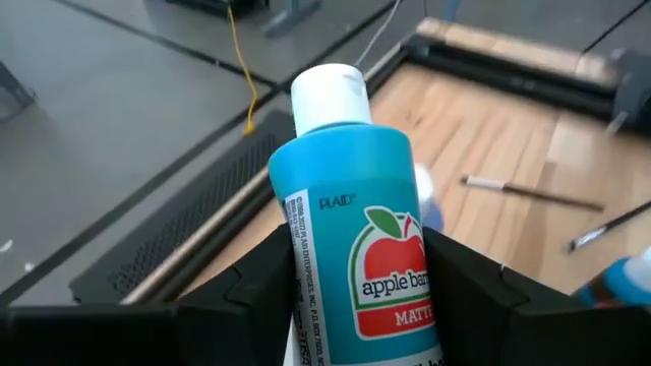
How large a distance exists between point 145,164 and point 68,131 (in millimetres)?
583

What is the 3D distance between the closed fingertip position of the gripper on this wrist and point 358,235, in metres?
0.028

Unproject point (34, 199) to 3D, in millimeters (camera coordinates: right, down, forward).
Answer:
(-1341, 63, 1485)

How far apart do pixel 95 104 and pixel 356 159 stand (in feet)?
7.815

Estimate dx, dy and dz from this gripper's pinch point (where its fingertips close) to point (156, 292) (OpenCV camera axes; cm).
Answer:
(-16.6, 7.7, 18.6)

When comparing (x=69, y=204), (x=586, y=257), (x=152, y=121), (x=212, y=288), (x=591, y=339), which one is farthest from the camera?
(x=152, y=121)

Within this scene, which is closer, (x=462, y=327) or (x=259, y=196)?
(x=462, y=327)

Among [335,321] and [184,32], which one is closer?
[335,321]

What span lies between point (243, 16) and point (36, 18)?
1712 millimetres

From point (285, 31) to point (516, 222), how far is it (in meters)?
2.523

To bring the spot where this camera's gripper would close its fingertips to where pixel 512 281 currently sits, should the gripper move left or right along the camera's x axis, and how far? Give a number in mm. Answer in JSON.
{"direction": "right", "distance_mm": 27}

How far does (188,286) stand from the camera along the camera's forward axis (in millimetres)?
312

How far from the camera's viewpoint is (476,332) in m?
0.069

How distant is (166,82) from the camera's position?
2073 mm

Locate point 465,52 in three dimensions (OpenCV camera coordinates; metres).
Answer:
(0.229, -0.223, 0.546)

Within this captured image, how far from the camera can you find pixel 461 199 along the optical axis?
373mm

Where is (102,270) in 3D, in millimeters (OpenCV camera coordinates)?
(-346, 130, 499)

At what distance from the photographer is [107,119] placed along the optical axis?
1849 mm

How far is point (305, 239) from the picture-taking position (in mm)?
87

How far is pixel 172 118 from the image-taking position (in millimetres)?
1848

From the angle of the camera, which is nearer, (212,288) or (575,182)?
(212,288)

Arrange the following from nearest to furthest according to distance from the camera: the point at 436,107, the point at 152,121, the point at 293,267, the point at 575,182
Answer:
the point at 293,267 → the point at 575,182 → the point at 436,107 → the point at 152,121

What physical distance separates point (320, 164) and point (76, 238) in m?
1.649

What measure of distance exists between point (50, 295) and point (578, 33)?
11.144 ft

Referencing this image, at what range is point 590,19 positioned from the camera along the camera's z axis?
2479 millimetres

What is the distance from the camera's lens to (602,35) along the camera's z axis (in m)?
2.314

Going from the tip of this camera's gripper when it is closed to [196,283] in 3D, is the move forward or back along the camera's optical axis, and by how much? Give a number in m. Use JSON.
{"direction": "forward", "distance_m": 0.205}
